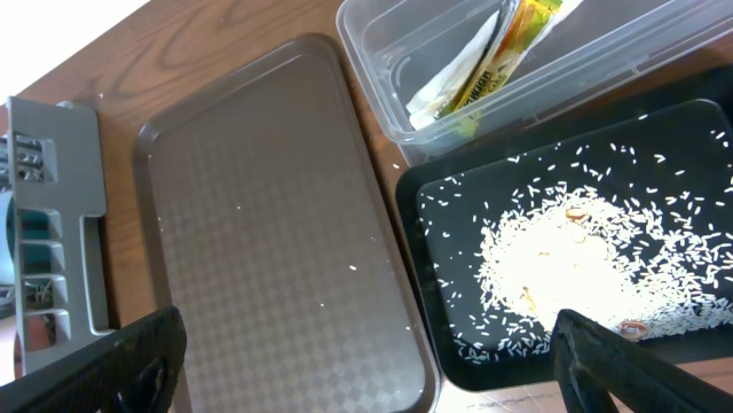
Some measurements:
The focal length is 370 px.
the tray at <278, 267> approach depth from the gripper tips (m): 0.26
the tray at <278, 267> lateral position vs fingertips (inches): 4 left
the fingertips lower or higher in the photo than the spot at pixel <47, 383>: higher
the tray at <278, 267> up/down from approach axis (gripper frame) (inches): 6 down
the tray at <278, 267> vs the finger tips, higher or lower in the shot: higher
